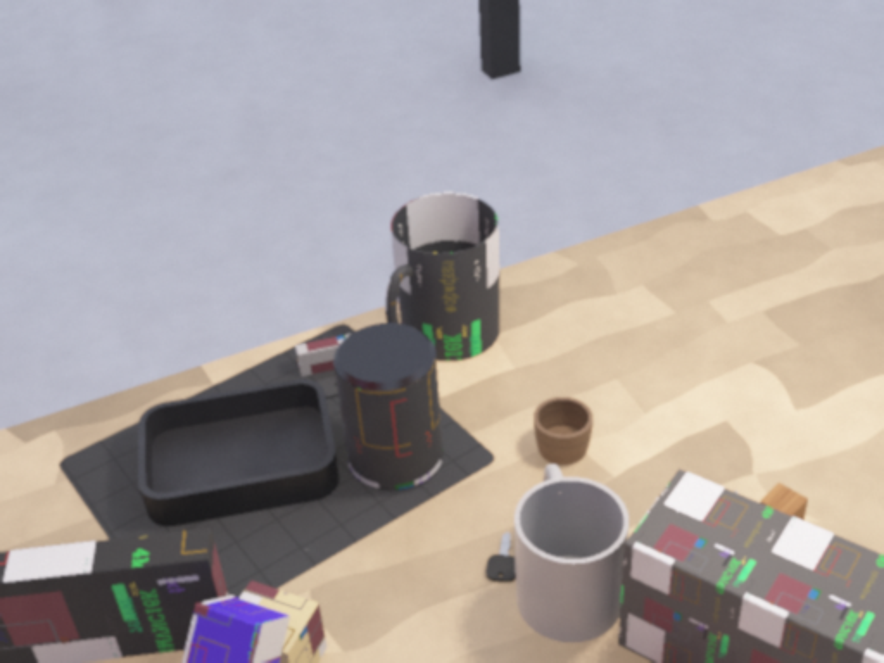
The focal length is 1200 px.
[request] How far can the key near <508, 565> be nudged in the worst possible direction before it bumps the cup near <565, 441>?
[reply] 7.7 cm
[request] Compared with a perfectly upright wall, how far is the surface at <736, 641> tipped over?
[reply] 0°
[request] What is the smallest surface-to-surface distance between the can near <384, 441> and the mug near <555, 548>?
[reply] 9.3 cm
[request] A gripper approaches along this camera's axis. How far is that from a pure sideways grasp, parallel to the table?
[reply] 39°
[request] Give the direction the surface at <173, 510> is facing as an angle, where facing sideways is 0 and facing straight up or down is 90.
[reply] 0°
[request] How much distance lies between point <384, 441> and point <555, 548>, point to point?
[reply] 14.4 cm
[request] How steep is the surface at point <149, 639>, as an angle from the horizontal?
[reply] 90°
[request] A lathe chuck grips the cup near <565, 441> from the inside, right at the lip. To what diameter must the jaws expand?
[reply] 3.9 cm
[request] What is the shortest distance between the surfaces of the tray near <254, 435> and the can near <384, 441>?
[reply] 0.9 cm
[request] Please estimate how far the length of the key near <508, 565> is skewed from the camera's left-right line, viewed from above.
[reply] 80°
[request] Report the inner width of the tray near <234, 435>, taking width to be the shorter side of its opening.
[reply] 9.5 cm
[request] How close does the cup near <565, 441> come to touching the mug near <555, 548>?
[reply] 5.1 cm
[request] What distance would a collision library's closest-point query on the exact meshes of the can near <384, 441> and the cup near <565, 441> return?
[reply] 7.0 cm
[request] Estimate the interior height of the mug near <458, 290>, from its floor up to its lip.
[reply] 10.9 cm
